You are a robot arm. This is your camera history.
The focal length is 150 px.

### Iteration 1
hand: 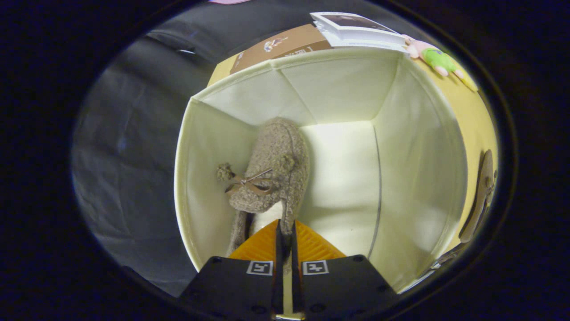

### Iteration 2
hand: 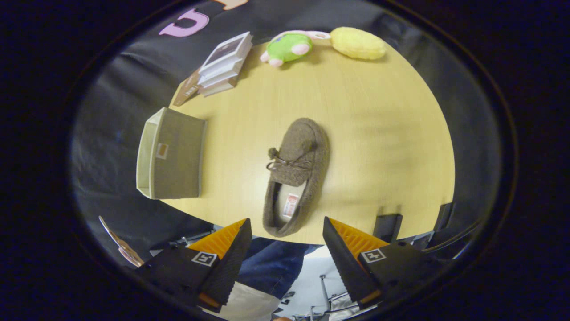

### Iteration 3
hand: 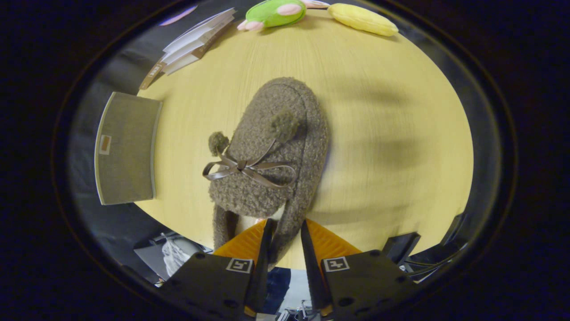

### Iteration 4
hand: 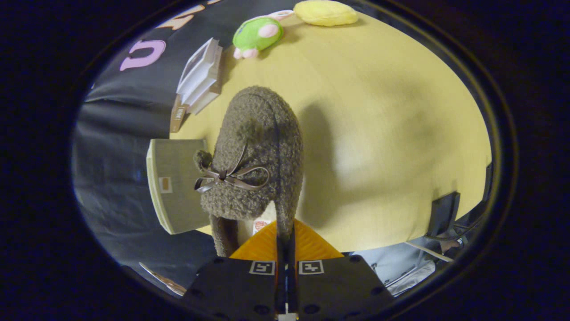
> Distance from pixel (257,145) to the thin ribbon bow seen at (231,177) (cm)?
3 cm
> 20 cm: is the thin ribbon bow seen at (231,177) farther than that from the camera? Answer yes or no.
no
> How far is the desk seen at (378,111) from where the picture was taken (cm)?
18 cm
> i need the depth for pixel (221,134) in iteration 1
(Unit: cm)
17 cm
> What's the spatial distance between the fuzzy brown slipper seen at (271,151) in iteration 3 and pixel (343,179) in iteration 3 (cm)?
10 cm
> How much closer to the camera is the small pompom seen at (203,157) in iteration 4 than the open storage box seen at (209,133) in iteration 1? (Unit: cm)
4 cm
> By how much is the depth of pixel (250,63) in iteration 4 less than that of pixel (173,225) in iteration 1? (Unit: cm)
12 cm
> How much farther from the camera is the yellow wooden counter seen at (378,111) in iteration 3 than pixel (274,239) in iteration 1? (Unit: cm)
5 cm
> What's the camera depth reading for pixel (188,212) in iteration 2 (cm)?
42 cm
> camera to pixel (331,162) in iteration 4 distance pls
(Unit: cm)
21 cm
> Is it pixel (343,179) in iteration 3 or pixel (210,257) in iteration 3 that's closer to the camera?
pixel (210,257) in iteration 3
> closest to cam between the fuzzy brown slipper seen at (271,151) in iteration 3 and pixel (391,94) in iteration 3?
the fuzzy brown slipper seen at (271,151) in iteration 3
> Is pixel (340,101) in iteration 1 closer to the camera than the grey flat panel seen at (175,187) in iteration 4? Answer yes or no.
yes
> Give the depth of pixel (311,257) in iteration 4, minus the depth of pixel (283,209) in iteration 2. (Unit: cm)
-18 cm
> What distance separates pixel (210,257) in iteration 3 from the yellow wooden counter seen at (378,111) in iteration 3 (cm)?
24 cm
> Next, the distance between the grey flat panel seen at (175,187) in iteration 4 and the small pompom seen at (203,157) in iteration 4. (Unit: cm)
26 cm
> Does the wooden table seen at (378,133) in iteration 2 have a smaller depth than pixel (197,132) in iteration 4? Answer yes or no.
yes
